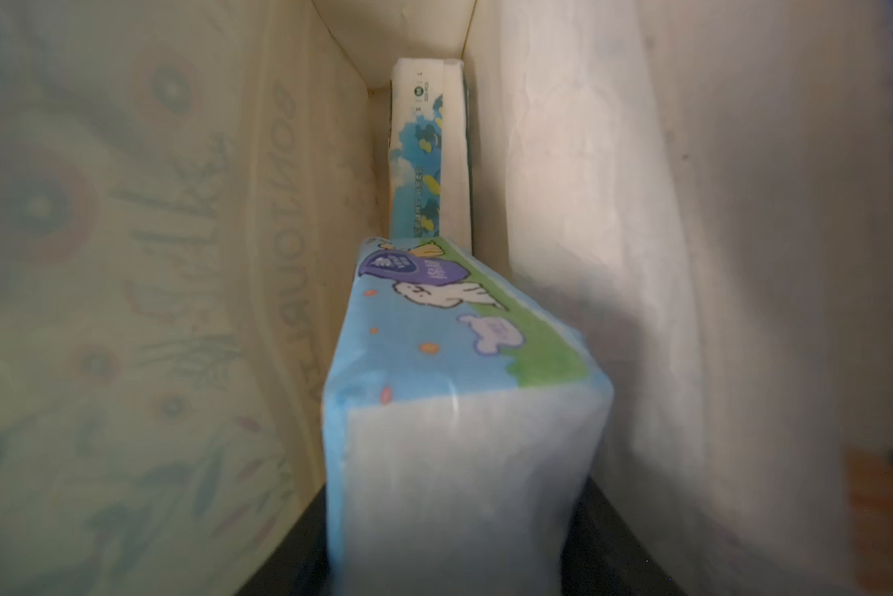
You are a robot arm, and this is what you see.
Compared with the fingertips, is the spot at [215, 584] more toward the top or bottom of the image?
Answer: The spot at [215, 584] is nearer the bottom of the image than the fingertips.
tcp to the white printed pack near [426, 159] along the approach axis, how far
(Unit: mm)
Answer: Roughly 154 millimetres ahead of the tips.
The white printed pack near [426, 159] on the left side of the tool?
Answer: Yes
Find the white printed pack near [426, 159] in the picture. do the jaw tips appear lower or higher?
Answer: The jaw tips are lower in the picture.
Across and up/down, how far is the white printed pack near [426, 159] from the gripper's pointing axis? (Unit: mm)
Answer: Shift 19 millimetres left and 57 millimetres up.
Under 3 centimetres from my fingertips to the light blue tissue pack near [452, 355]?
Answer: No
